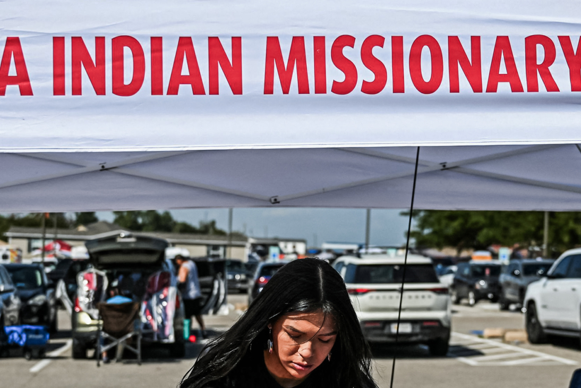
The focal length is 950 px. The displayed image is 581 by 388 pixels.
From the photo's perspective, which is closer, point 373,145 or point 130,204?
point 373,145

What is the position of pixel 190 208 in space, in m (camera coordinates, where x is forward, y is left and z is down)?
(5.87, 0.61, 0.09)

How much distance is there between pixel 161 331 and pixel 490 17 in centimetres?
1378

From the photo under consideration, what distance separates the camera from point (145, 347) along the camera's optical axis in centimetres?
1774

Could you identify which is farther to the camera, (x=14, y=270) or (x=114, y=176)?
(x=14, y=270)

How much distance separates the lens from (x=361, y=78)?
303 cm

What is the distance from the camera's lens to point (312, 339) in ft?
9.36

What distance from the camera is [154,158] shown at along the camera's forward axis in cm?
533

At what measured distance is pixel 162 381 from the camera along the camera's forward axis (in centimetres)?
1347

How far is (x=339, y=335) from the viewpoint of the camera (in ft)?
9.86

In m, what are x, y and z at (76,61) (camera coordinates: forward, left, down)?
(3.02, 0.67, -0.41)

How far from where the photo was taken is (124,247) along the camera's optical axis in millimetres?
15284

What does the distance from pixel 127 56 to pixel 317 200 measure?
127 inches

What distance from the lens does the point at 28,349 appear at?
16.8 metres

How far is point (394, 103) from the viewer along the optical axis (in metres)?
3.03

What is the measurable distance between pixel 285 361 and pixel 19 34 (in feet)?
4.29

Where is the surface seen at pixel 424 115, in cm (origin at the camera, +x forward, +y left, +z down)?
(303, -42, -25)

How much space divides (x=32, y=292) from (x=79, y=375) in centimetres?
776

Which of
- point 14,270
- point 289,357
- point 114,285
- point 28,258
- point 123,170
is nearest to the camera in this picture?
point 289,357

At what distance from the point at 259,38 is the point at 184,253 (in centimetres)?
1685

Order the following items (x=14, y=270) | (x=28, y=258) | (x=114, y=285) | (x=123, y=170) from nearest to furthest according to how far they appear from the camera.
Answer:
1. (x=123, y=170)
2. (x=114, y=285)
3. (x=14, y=270)
4. (x=28, y=258)

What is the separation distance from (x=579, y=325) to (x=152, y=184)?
13.6 meters

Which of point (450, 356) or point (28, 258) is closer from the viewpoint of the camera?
point (450, 356)
